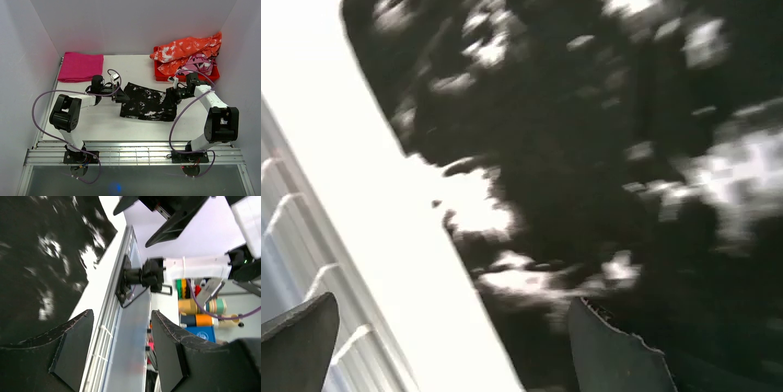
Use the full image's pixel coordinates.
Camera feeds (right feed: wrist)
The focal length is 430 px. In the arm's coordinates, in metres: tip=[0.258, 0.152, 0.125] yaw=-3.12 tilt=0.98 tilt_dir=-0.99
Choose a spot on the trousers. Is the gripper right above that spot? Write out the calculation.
Trousers: pixel (645, 154)
Spot straight below the gripper: (561, 280)
Gap right in the picture ≈ 0.040 m
Gap up in the picture ≈ 0.057 m
Picture right, in the arm's axes = (cos(yaw), sin(yaw)) = (cos(-3.12), sin(-3.12)) = (-1.000, -0.022)
Picture up, in the arm's axes = (-sin(yaw), cos(yaw)) = (0.022, -1.000)
Move = gap right * picture right + gap up * picture up = 0.040 * (-1.000, -0.022) + 0.057 * (0.022, -1.000) = (-0.039, -0.058) m
Goal = tip + move = (0.258, 0.152) + (-0.039, -0.058) = (0.219, 0.094) m
Distance to move = sqrt((-0.039)^2 + (-0.058)^2) = 0.070 m
Lined up (within 0.02 m)? 0.070 >= 0.02, so no
